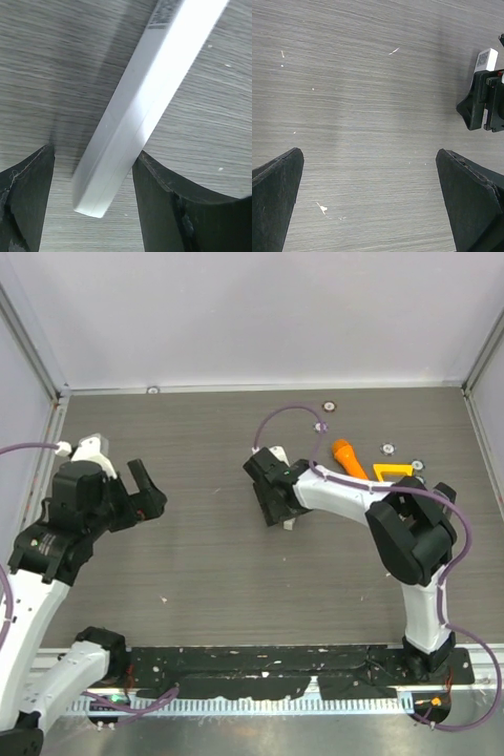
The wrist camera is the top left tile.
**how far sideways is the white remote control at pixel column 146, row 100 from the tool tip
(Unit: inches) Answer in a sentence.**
The TCP must translate sideways to align with the white remote control at pixel column 146, row 100, by 1.1in right.

